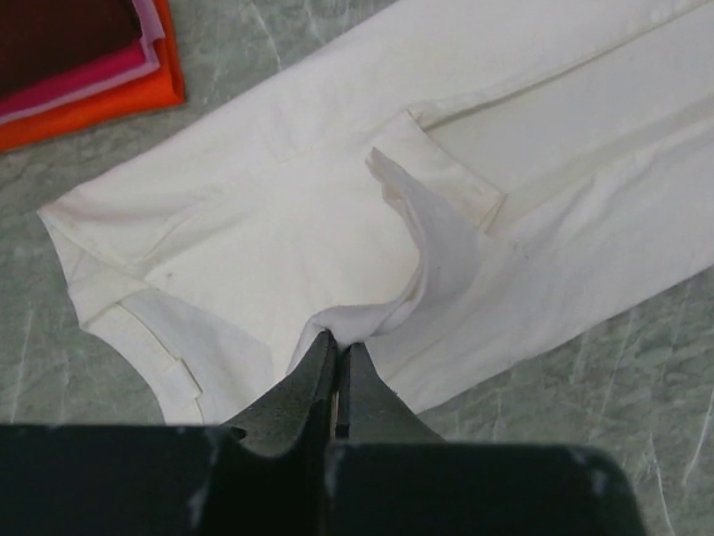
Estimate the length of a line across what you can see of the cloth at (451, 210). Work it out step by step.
Physical size ≈ 26.7 cm
Edges: (357, 28), (527, 356)
Size in the image = sqrt((527 - 357)^2 + (356 - 28)^2) = 369 px
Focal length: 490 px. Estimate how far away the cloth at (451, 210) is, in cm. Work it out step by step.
Depth = focal length * physical size / size in the image = 490 * 26.7 / 369 = 35.5 cm
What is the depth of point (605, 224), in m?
0.352
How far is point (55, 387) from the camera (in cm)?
37.3
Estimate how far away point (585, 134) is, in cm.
34.8
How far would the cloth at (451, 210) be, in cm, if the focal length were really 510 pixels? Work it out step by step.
Depth = focal length * physical size / size in the image = 510 * 26.7 / 369 = 36.9 cm
